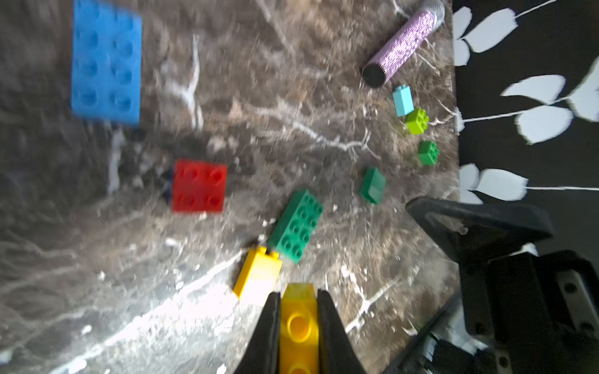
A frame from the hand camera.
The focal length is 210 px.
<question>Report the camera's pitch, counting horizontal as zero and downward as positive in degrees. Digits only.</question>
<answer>52</answer>
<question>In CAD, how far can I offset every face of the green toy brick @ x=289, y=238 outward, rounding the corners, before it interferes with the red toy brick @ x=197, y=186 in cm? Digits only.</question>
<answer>7</answer>
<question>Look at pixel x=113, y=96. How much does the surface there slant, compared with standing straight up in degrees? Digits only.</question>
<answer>86</answer>
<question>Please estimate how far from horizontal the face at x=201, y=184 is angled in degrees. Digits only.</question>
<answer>3</answer>
